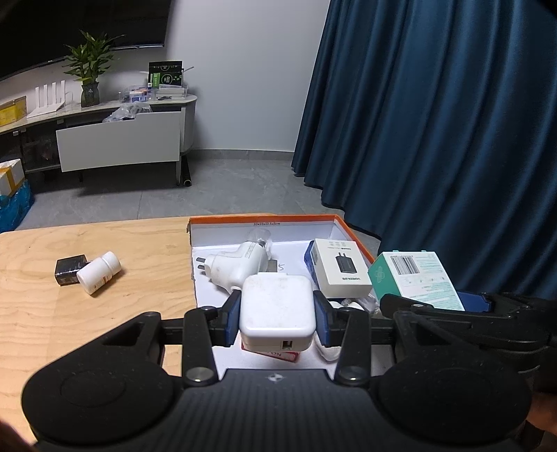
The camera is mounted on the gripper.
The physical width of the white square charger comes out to 0.038 m.
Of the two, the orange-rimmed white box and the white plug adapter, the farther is the orange-rimmed white box.
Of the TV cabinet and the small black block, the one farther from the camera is the TV cabinet.
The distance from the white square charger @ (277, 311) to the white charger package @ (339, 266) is 0.173 m.
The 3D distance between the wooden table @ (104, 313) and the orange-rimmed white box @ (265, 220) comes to 0.244 m.
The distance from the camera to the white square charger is 0.128 m.
